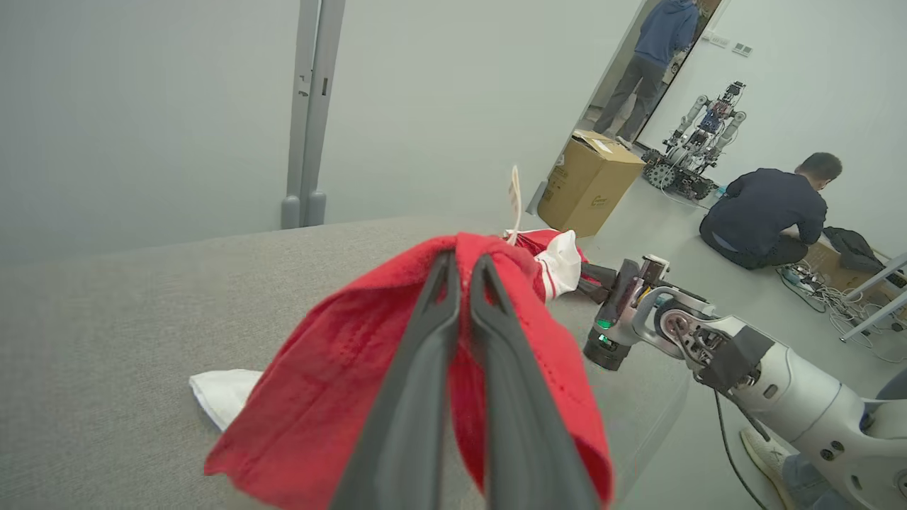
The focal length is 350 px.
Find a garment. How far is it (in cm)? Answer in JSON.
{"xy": [769, 202], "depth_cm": 174.4}
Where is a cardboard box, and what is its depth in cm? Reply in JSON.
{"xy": [590, 181], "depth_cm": 128.2}
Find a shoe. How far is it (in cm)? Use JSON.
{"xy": [769, 454], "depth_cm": 81.8}
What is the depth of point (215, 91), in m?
0.537
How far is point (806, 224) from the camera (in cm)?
172.1
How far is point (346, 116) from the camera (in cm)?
72.5
